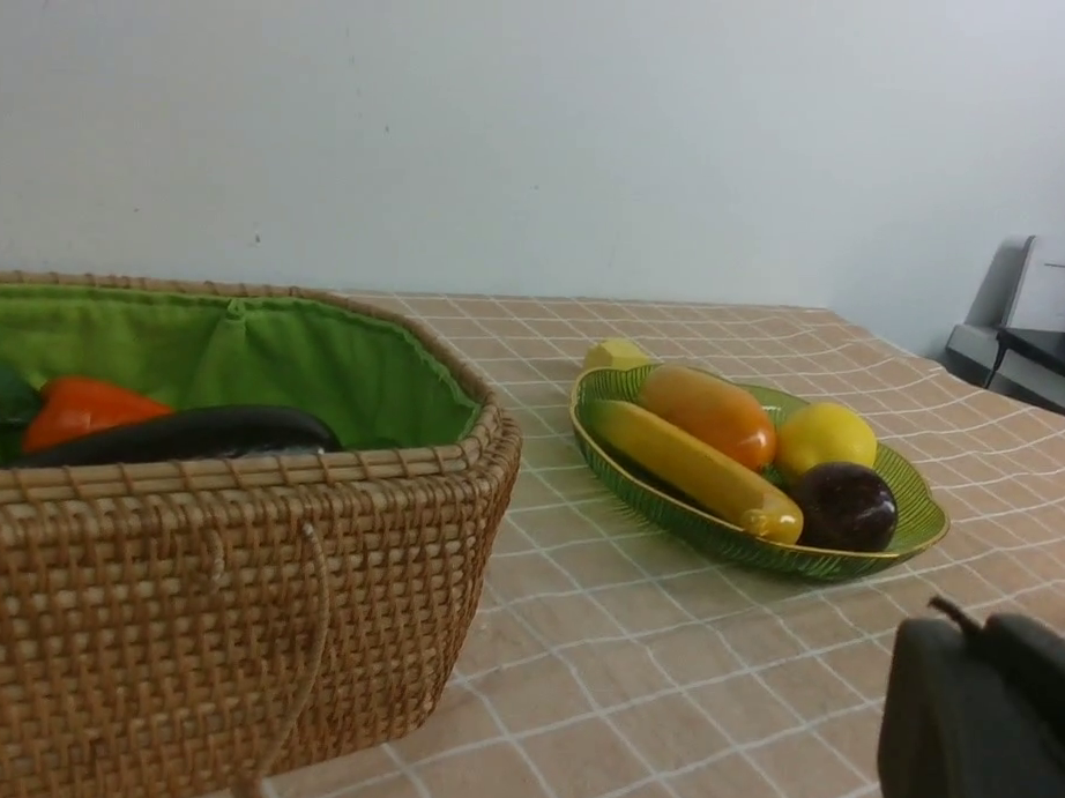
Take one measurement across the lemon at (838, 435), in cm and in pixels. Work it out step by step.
True size: about 6.3 cm
Edge pixels: (778, 447), (871, 429)
Size in pixels = sqrt((871 - 778)^2 + (447 - 429)^2) = 95 px
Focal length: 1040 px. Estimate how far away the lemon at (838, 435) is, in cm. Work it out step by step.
Distance = focal length * true size / size in pixels = 1040 * 6.3 / 95 = 69.0 cm
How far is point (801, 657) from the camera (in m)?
0.56
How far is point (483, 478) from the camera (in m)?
0.38
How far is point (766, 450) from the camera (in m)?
0.65
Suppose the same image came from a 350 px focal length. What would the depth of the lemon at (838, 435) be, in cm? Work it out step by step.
Distance = focal length * true size / size in pixels = 350 * 6.3 / 95 = 23.2 cm
